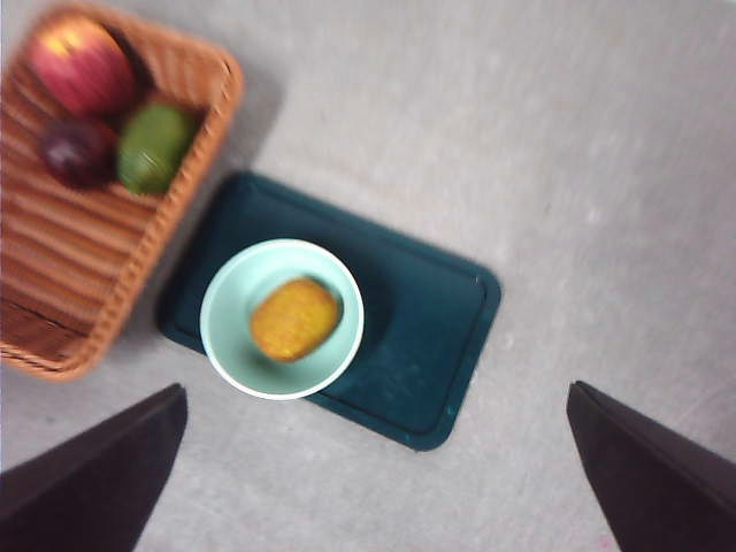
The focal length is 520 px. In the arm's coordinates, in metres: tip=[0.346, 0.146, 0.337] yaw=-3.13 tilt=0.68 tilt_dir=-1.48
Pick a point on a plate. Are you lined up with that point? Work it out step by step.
Plate: pixel (431, 334)
Spot straight below the gripper: (400, 427)
Offset right in the image ≈ 0.027 m
Offset up in the image ≈ 0.077 m
Image right, in the arm's axes = (cos(yaw), sin(yaw)) = (cos(-3.13), sin(-3.13)) = (-1.000, -0.012)
Image up, in the arm's axes = (-sin(yaw), cos(yaw)) = (0.012, -1.000)
Move = offset right × image right + offset up × image up = 0.027 × (-1.000, -0.012) + 0.077 × (0.012, -1.000) = (-0.026, -0.077) m
Goal = tip + move = (0.346, 0.146) + (-0.026, -0.077) = (0.320, 0.069) m
Length of the move = √((-0.026)² + (-0.077)²) = 0.081 m
Lined up (within 0.02 m)? 0.081 ≥ 0.02, so no
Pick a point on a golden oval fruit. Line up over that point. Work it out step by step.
Golden oval fruit: pixel (296, 319)
Spot straight below the gripper: (400, 427)
Offset right in the image ≈ -0.079 m
Offset up in the image ≈ 0.079 m
Image right, in the arm's axes = (cos(yaw), sin(yaw)) = (cos(-3.13), sin(-3.13)) = (-1.000, -0.012)
Image up, in the arm's axes = (-sin(yaw), cos(yaw)) = (0.012, -1.000)
Move = offset right × image right + offset up × image up = -0.079 × (-1.000, -0.012) + 0.079 × (0.012, -1.000) = (0.080, -0.078) m
Goal = tip + move = (0.346, 0.146) + (0.080, -0.078) = (0.426, 0.068) m
Length of the move = √(0.080² + (-0.078)²) = 0.112 m
Lined up to begin with (within 0.02 m)? 0.112 ≥ 0.02, so no
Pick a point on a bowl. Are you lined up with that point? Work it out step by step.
Bowl: pixel (228, 346)
Spot straight below the gripper: (400, 427)
Offset right in the image ≈ -0.131 m
Offset up in the image ≈ 0.058 m
Image right, in the arm's axes = (cos(yaw), sin(yaw)) = (cos(-3.13), sin(-3.13)) = (-1.000, -0.012)
Image up, in the arm's axes = (-sin(yaw), cos(yaw)) = (0.012, -1.000)
Move = offset right × image right + offset up × image up = -0.131 × (-1.000, -0.012) + 0.058 × (0.012, -1.000) = (0.132, -0.056) m
Goal = tip + move = (0.346, 0.146) + (0.132, -0.056) = (0.478, 0.090) m
Length of the move = √(0.132² + (-0.056)²) = 0.143 m
Lined up (within 0.02 m)? 0.143 ≥ 0.02, so no
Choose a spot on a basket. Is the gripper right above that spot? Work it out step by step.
Basket: pixel (69, 277)
Spot straight below the gripper: (400, 427)
Offset right in the image ≈ -0.280 m
Offset up in the image ≈ 0.120 m
Image right, in the arm's axes = (cos(yaw), sin(yaw)) = (cos(-3.13), sin(-3.13)) = (-1.000, -0.012)
Image up, in the arm's axes = (-sin(yaw), cos(yaw)) = (0.012, -1.000)
Move = offset right × image right + offset up × image up = -0.280 × (-1.000, -0.012) + 0.120 × (0.012, -1.000) = (0.281, -0.117) m
Goal = tip + move = (0.346, 0.146) + (0.281, -0.117) = (0.627, 0.029) m
Length of the move = √(0.281² + (-0.117)²) = 0.304 m
Lined up (within 0.02 m)? 0.304 ≥ 0.02, so no
